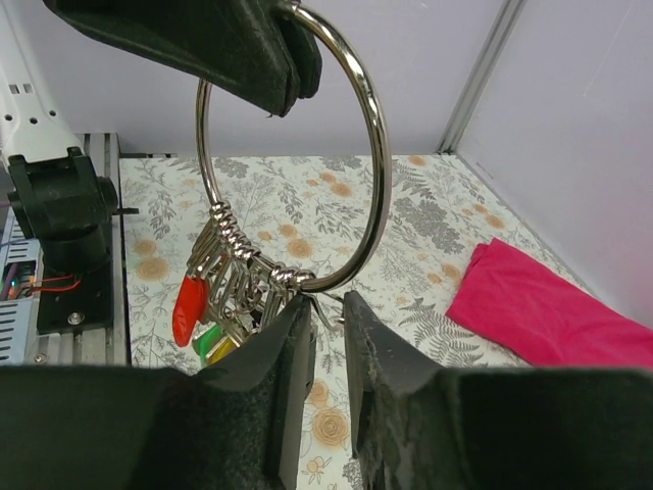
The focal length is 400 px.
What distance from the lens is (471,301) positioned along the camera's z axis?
1.864ft

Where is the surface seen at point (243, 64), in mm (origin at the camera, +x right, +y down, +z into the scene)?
(-24, -50, 108)

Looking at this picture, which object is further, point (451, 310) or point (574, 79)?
point (574, 79)

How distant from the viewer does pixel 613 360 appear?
1.781 ft

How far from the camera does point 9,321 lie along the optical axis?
1.363ft

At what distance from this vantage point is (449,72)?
84.9 centimetres

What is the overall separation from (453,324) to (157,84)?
60.7 cm

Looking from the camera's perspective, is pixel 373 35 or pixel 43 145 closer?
pixel 43 145

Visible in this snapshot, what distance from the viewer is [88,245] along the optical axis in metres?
0.442

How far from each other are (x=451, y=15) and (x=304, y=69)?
2.612ft

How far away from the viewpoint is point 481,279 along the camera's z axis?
60.2 centimetres

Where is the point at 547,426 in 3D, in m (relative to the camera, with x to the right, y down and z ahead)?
(0.018, 0.015, 0.033)

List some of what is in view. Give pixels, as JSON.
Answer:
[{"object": "keyring", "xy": [380, 134]}]

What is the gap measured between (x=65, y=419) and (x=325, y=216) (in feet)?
2.075

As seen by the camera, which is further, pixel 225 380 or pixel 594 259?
pixel 594 259

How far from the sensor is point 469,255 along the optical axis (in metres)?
0.672

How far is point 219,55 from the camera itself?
0.365ft

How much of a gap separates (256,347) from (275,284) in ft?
0.204
